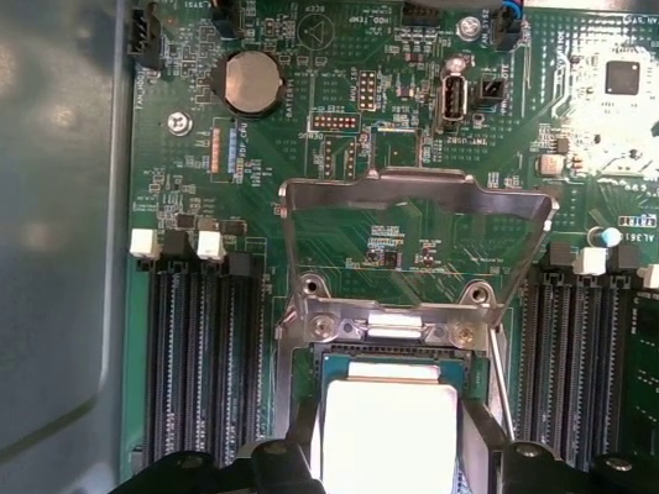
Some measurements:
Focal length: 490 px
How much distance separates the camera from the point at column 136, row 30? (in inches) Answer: Looks like 6.2 in.
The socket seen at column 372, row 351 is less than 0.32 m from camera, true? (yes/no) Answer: Yes.
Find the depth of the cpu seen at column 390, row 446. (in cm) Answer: Approximately 15.4 cm.
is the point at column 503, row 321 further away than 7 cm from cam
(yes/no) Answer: Yes.
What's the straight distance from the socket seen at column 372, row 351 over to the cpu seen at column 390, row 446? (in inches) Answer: It comes to 1.2 in.
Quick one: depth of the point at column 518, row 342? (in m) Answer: Somewhere near 0.158 m.
